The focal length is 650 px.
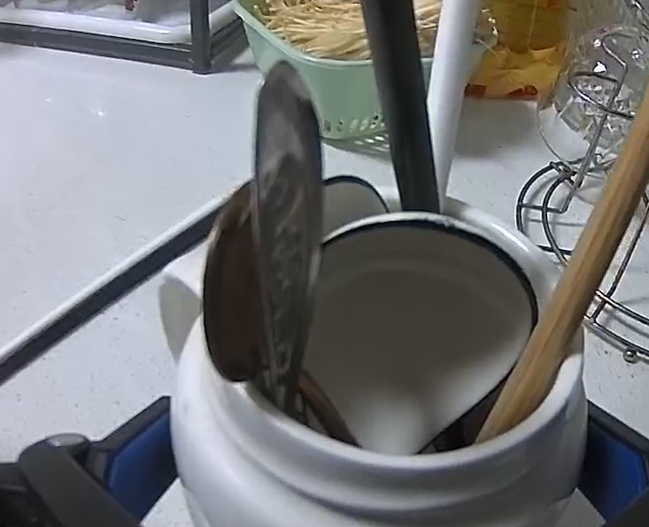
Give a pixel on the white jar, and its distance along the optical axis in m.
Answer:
[361,501], 0.084 m

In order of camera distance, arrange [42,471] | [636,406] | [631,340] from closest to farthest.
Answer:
[42,471]
[636,406]
[631,340]

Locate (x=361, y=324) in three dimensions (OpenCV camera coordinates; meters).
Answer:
(0.005, 0.009, 0.095)

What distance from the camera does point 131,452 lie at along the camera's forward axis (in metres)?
0.099

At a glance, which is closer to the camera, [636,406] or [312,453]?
[312,453]

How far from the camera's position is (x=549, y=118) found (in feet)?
1.370

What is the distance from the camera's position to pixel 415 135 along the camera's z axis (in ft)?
0.315

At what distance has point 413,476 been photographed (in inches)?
3.28

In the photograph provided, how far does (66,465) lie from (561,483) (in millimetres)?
74

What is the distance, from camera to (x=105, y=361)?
25.5 centimetres

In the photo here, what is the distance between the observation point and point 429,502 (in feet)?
0.278

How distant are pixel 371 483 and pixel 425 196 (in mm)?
45

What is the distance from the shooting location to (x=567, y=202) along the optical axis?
13.41 inches

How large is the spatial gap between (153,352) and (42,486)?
189 mm

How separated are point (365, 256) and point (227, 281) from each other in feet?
0.083

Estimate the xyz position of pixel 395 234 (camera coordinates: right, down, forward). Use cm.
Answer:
(1.1, -0.4, 9.8)

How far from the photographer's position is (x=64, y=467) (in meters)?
0.080

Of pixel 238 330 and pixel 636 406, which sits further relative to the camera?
pixel 636 406
